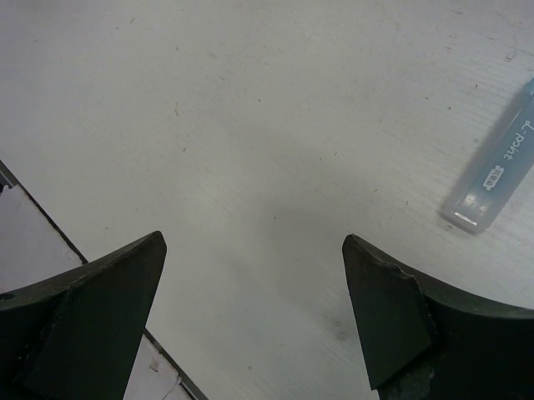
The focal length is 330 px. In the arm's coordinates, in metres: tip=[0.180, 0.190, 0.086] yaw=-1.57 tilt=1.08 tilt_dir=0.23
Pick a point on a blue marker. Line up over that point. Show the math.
Blue marker: pixel (476, 203)
Spot straight below the gripper: (301, 245)
Error right in the picture ~ 0.099 m
Error up in the picture ~ 0.021 m
Picture right, in the arm's axes = (cos(yaw), sin(yaw)) = (cos(-1.57), sin(-1.57)) = (0.001, -1.000)
Picture up, in the arm's axes = (-sin(yaw), cos(yaw)) = (1.000, 0.001)
Move = error right * picture right + error up * picture up = 0.099 * (0.001, -1.000) + 0.021 * (1.000, 0.001) = (0.021, -0.099) m
Target = tip + move = (0.180, 0.190) + (0.021, -0.099) = (0.201, 0.091) m
Distance to move = sqrt(0.021**2 + (-0.099)**2) = 0.101 m
Lined up already (within 0.02 m)? 0.101 >= 0.02, so no
